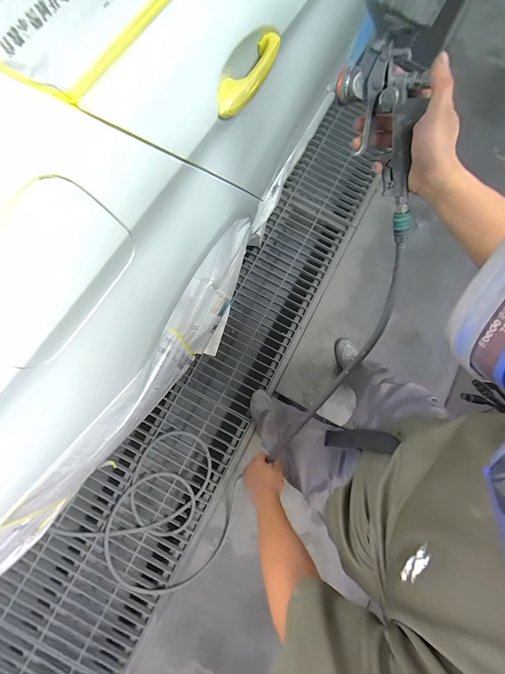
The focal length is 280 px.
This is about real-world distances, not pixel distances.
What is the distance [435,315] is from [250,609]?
5.089 ft

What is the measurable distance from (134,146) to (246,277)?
0.999 meters

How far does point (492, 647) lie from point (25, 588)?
1665 millimetres

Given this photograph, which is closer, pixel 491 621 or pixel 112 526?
pixel 491 621

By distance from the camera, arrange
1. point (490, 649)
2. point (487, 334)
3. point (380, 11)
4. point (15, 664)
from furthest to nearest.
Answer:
1. point (15, 664)
2. point (380, 11)
3. point (490, 649)
4. point (487, 334)

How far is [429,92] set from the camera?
32.2cm

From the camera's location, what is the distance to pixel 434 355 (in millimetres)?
1364

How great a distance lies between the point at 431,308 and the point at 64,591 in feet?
6.792

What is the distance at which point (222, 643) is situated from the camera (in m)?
1.114

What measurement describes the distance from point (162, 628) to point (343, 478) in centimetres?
122.5

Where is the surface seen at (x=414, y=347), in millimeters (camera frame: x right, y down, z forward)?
(827, 51, 1400)

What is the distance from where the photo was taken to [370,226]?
5.147 feet

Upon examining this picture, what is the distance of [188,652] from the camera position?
3.682 feet

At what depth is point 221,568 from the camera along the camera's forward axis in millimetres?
1168

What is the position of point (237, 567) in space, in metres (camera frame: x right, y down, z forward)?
(-0.062, 0.953, 1.169)

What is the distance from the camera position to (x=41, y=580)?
1149 millimetres

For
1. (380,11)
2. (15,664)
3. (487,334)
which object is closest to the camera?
(487,334)

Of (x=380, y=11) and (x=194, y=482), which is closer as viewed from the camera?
(x=380, y=11)

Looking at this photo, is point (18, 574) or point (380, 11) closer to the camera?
point (380, 11)

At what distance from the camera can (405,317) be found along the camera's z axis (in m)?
1.427

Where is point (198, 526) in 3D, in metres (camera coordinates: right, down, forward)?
(-0.234, 0.811, 1.207)

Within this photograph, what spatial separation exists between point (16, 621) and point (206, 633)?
2.442 feet

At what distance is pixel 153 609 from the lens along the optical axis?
115.2cm
